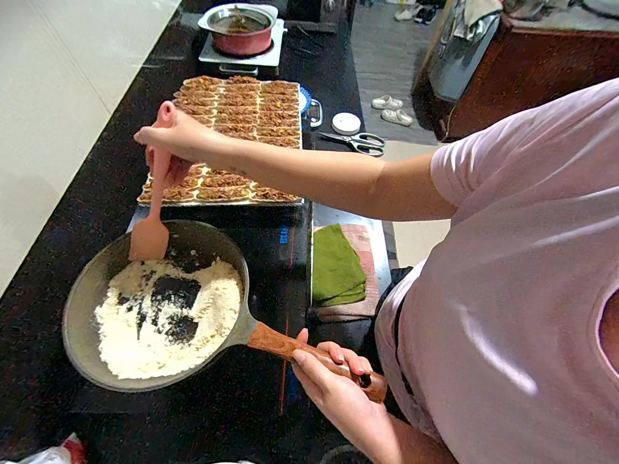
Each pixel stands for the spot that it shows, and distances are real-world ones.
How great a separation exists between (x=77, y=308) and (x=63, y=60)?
1.054m

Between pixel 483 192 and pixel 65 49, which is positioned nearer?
pixel 483 192

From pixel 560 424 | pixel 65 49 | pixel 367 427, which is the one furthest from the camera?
pixel 65 49

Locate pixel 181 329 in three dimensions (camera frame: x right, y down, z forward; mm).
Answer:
(-198, 151, 406)

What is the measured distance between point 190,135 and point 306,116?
1.916 feet

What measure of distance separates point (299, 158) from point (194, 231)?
245 mm

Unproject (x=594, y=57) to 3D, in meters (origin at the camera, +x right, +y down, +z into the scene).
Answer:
(1.690, -1.034, 1.562)

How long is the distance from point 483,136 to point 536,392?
213mm

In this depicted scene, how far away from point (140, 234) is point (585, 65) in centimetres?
250.3

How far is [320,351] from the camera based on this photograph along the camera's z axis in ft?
1.081

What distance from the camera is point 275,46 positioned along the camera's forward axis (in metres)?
1.013

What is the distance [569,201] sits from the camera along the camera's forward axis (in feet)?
0.609

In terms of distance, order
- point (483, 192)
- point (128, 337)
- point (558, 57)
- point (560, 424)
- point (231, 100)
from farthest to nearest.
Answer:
point (558, 57), point (231, 100), point (128, 337), point (483, 192), point (560, 424)

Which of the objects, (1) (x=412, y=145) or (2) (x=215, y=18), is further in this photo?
(1) (x=412, y=145)

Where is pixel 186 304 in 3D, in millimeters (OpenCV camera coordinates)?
(-199, 117, 425)

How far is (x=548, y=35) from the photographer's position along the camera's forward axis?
5.001ft

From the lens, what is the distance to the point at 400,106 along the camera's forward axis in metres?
2.256

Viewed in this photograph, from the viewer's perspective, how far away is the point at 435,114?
214.2cm

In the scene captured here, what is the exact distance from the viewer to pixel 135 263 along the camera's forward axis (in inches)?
17.72

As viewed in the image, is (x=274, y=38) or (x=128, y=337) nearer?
(x=128, y=337)

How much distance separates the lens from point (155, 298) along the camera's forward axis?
1.400ft

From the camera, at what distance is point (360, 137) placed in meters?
0.833

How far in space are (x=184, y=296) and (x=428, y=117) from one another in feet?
7.752
